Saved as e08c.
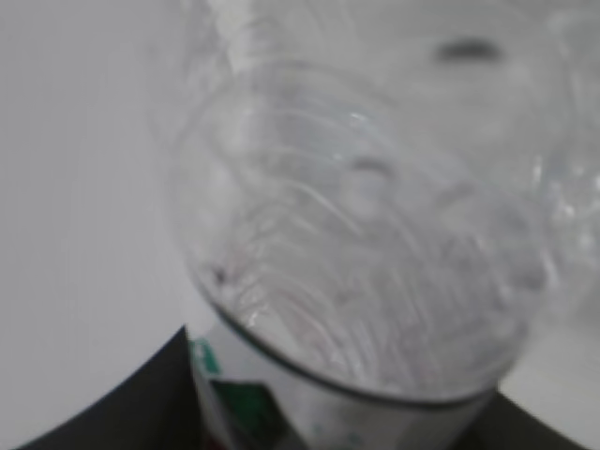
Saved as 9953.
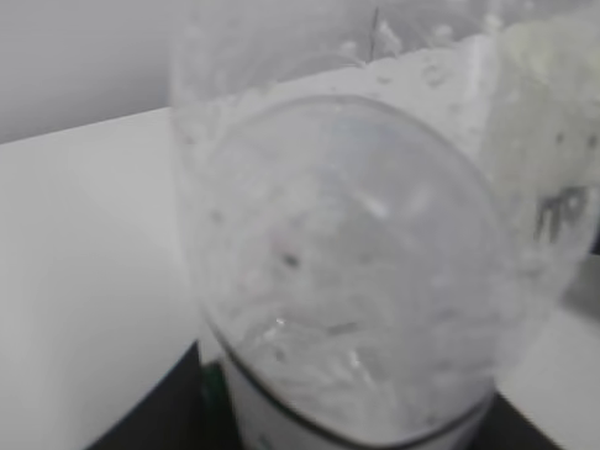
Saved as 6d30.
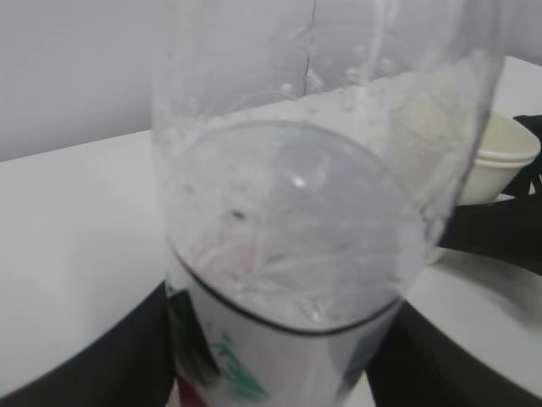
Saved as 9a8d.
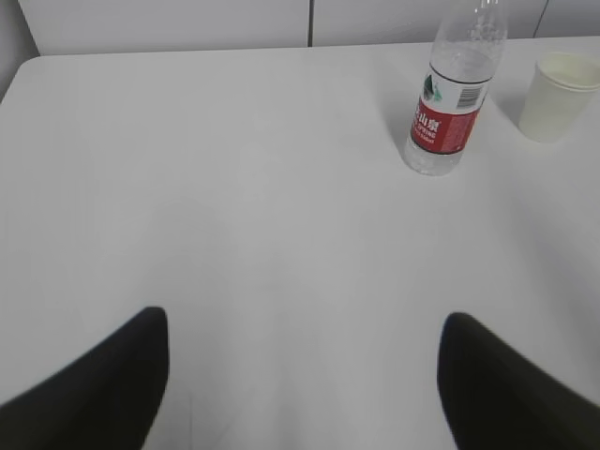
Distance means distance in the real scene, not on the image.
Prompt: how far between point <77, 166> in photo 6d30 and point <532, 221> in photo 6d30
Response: 12.1 inches.

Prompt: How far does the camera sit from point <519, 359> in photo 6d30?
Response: 8.5 inches.

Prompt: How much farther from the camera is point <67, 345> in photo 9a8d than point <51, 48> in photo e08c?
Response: 2.7 inches.

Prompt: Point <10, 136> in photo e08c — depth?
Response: 11.2 inches.

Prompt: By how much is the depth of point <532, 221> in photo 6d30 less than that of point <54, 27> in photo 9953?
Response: 5.2 inches.

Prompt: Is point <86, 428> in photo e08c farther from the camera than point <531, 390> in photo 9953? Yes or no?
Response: No.

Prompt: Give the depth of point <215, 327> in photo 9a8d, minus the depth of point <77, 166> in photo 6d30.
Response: 2.3 inches.

